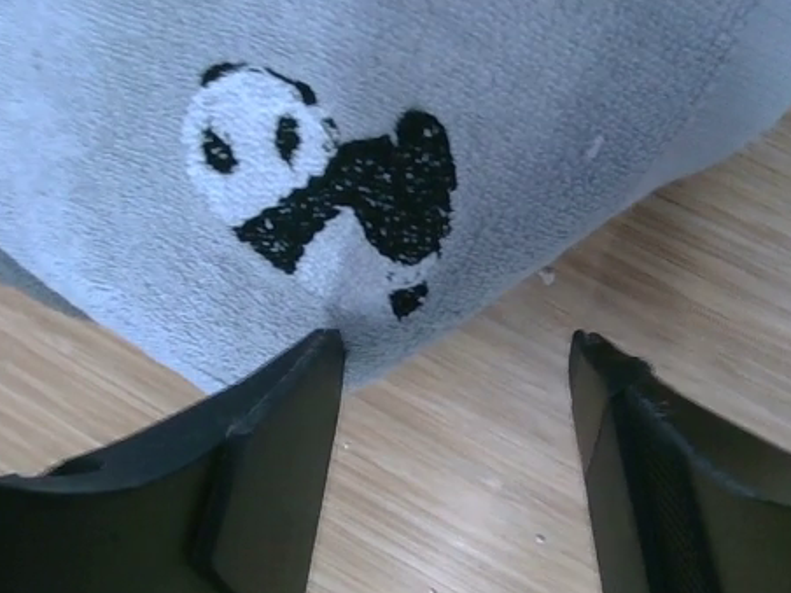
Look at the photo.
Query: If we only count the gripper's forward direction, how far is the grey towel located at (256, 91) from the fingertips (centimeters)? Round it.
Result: About 3 centimeters
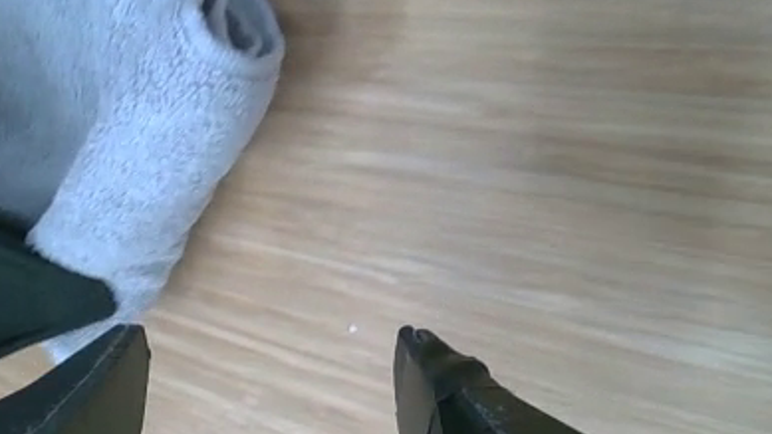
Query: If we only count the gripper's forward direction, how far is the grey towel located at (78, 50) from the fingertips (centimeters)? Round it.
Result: About 12 centimeters
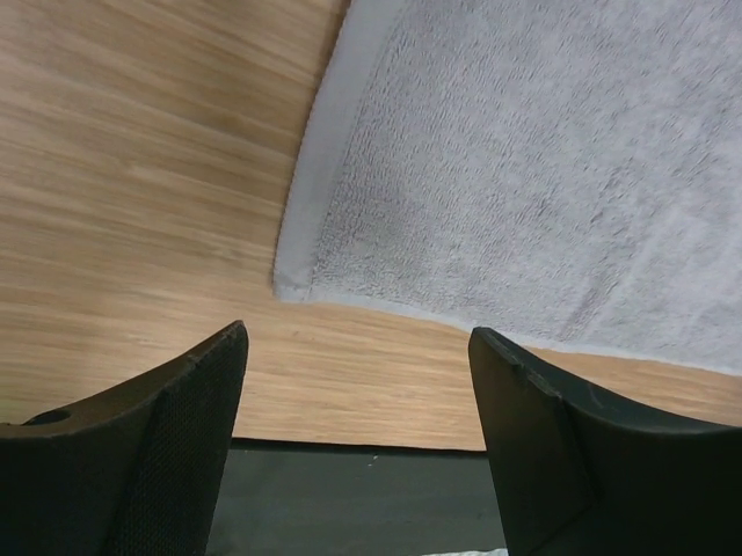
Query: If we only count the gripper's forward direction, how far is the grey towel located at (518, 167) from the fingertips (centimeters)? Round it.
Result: About 7 centimeters
